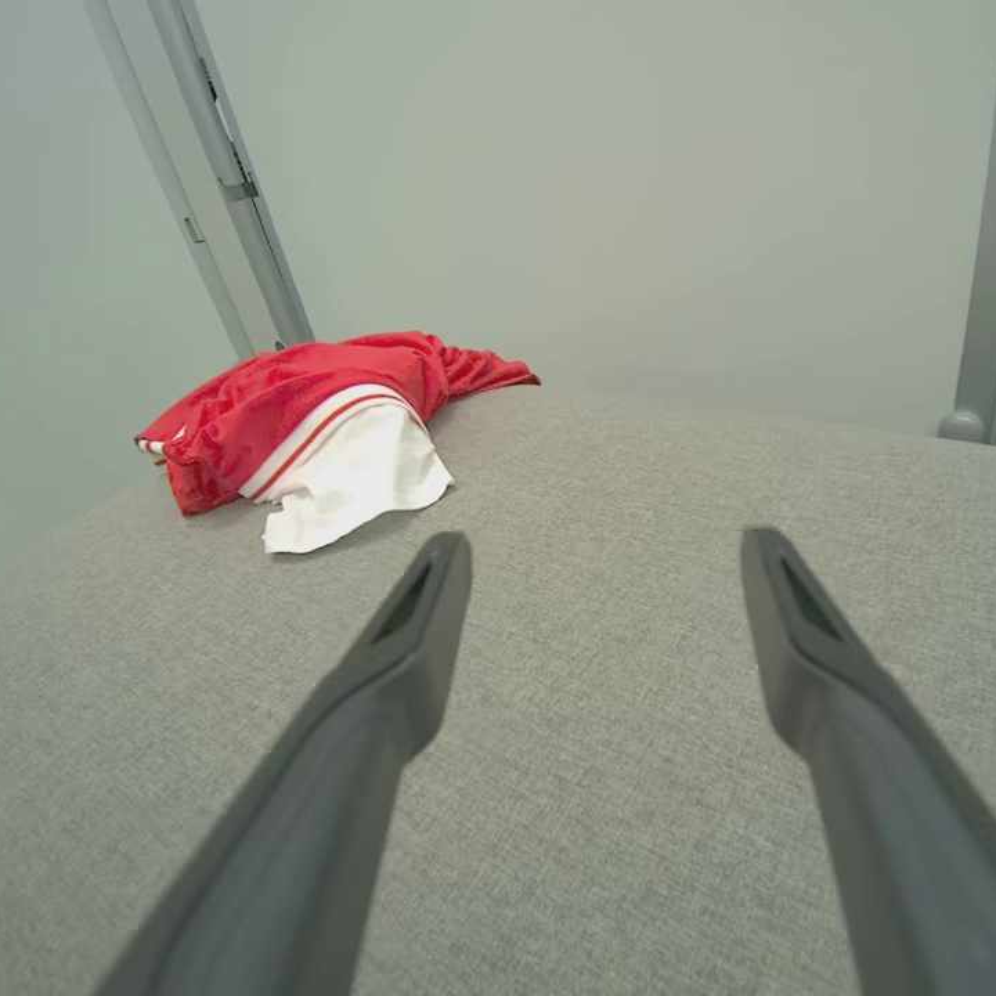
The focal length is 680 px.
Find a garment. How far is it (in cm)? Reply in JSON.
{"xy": [306, 422], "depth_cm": 40.2}
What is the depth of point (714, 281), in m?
0.71
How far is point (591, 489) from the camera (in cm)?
36.6
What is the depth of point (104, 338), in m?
0.92
